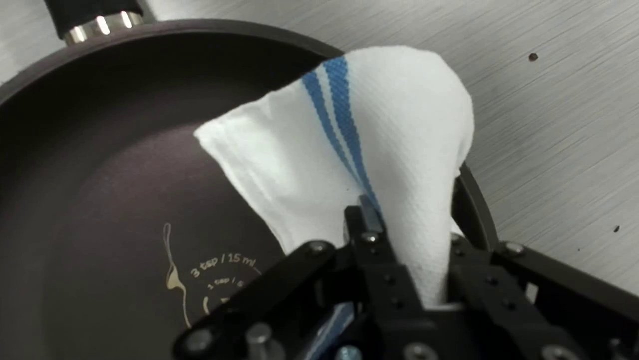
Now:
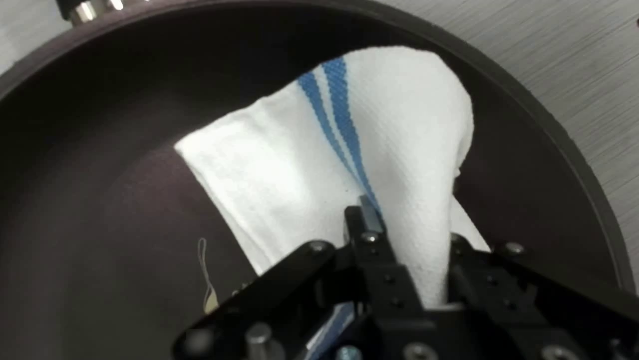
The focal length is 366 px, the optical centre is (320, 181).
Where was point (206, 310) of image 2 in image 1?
[170, 284]
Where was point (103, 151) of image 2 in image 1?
[86, 146]
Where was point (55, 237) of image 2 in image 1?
[41, 218]
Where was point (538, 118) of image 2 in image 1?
hidden
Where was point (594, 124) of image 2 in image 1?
[496, 137]
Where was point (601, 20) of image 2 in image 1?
[501, 54]
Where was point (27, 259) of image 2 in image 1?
[15, 237]
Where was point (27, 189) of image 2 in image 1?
[20, 176]
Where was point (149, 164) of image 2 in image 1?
[125, 159]
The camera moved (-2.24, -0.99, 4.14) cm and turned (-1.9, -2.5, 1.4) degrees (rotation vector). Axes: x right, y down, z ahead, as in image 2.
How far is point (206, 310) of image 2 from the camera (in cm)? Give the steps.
Match in image 1: (170, 284)
Lens distortion: small
With the camera's turn undone = (170, 284) rotated by (1.9, 2.5, -1.4) degrees = (192, 273)
Shift in y = 273 - 310 = -37 px
Pixels from centre = 273 - 181 = 92 px
Depth = (focal length * move down - pixels from centre * move ahead) / shift = (366 * (-0.99) - 92 * 4.14) / (-37) = (-362.34 - 380.88) / (-37) = -743.22 / (-37) = 20.1 cm
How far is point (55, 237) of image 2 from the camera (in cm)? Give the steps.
Match in image 1: (41, 218)
Lens distortion: small
With the camera's turn undone = (41, 218) rotated by (1.9, 2.5, -1.4) degrees = (67, 211)
Shift in y = 211 - 237 = -26 px
Pixels from centre = 211 - 181 = 30 px
Depth = (focal length * move down - pixels from centre * move ahead) / shift = (366 * (-0.99) - 30 * 4.14) / (-26) = (-362.34 - 124.2) / (-26) = -486.54 / (-26) = 18.7 cm
